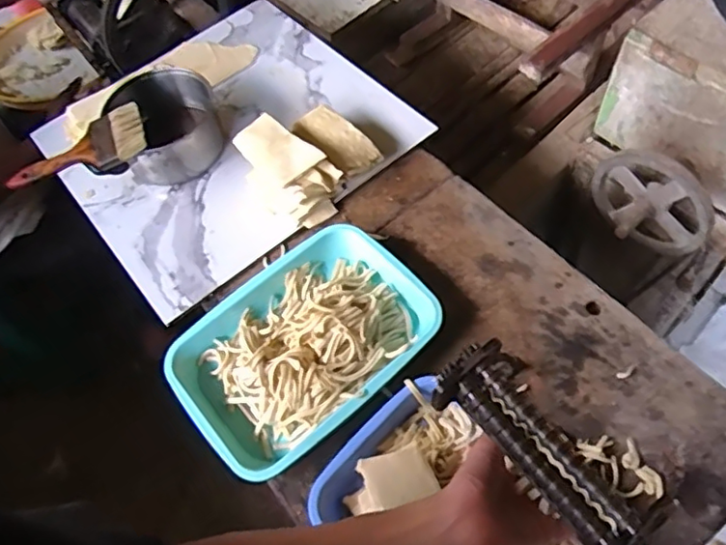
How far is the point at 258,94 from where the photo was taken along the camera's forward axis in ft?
3.40

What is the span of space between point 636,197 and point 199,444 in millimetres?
1451

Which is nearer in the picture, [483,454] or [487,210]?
[483,454]

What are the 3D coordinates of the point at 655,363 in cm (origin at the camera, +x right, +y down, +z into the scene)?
(34.6, 10.8, 71.9)

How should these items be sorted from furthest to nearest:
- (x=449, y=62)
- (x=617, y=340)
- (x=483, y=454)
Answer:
(x=449, y=62)
(x=617, y=340)
(x=483, y=454)

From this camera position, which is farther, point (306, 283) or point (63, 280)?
point (63, 280)

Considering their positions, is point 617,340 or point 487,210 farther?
point 487,210

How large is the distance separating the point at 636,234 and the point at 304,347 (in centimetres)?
61.7

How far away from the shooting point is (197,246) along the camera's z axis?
33.86 inches

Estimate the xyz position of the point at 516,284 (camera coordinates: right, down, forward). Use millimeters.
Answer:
(201, 16, 794)

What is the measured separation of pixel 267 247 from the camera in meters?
0.85

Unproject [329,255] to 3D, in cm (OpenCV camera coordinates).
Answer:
(-4.5, -2.3, 82.2)

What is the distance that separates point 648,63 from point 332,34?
2.367 ft

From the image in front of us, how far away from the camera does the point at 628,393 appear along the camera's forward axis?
0.70m

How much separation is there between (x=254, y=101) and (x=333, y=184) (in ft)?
1.02

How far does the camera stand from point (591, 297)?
0.78 metres

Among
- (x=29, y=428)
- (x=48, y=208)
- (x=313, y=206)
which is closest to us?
(x=313, y=206)

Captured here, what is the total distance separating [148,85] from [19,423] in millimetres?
1281

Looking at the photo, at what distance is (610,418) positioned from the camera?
0.69m

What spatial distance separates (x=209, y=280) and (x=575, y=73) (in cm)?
95.5

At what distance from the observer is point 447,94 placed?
4.885 ft

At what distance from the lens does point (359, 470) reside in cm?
64.7

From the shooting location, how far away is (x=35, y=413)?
1.74 meters
